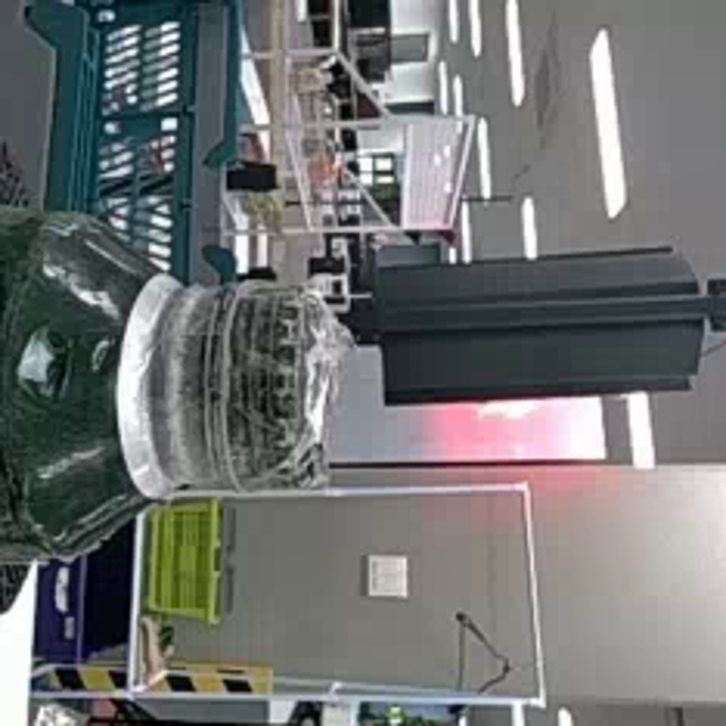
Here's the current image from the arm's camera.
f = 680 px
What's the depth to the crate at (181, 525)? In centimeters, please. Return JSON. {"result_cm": 193.6}
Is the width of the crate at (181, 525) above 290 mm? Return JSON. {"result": false}
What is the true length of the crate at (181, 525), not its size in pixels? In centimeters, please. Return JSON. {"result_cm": 30.8}
